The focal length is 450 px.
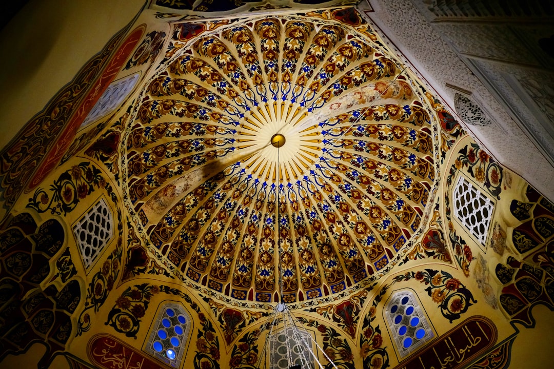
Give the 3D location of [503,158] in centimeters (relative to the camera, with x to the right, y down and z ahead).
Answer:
(315, -37, 619)

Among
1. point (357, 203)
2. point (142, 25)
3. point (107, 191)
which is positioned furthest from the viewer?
point (357, 203)

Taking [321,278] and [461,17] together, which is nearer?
[461,17]

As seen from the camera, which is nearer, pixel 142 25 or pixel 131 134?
pixel 142 25

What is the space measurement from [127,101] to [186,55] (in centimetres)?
165

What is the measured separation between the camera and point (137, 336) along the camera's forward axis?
8953 mm

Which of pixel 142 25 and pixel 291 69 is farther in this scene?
pixel 291 69

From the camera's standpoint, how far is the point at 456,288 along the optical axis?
9.09 meters

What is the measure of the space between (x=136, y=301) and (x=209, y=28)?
5754 mm

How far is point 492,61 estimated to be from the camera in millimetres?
4113

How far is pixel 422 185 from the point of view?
9797 mm

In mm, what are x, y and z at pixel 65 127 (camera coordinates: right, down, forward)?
(-2655, -719, 5617)

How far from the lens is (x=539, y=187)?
224 inches

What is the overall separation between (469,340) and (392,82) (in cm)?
521

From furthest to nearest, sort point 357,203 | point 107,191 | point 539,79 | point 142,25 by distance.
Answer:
1. point 357,203
2. point 107,191
3. point 142,25
4. point 539,79

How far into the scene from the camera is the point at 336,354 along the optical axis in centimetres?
1015

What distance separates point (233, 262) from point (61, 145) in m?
5.97

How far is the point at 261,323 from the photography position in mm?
10734

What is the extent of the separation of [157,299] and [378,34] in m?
6.98

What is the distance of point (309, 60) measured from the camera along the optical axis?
377 inches

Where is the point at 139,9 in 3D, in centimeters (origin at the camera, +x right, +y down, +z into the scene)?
(-145, -185, 471)

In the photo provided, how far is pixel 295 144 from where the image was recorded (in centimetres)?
1086

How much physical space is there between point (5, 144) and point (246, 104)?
20.3 ft
